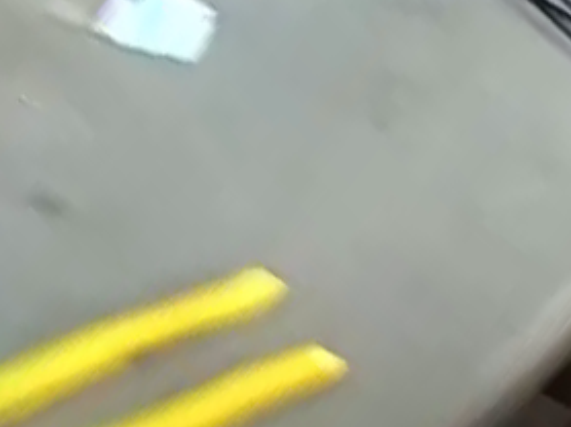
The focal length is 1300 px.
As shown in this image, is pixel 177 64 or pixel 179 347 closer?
pixel 179 347

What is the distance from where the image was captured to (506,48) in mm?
531

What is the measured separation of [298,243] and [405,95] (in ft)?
0.328

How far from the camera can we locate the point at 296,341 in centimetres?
40.8

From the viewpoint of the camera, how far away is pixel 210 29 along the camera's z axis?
0.537m

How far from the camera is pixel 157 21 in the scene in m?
0.538

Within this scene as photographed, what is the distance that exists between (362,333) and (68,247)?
104 mm

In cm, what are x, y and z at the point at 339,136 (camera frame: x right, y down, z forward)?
(2.1, -2.9, 49.5)

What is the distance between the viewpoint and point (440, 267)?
1.459ft

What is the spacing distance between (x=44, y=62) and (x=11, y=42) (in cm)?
2.5

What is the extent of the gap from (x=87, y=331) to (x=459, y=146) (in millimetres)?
162

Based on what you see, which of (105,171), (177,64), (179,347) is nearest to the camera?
(179,347)

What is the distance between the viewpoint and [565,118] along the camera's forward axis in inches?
19.58

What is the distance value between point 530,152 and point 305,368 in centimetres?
14.1

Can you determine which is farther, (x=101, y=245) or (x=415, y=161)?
(x=415, y=161)

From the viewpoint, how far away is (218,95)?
0.510 m

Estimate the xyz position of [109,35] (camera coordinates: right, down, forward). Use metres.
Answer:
(-0.071, -0.071, 0.529)

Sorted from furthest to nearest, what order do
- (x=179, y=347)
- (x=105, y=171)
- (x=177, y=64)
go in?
(x=177, y=64) → (x=105, y=171) → (x=179, y=347)

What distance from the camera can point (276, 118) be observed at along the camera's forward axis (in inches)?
19.82

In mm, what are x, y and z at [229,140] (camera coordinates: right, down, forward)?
(-21, -27, 495)

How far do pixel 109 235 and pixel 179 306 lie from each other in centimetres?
4.3

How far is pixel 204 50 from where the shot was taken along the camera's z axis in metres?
0.527
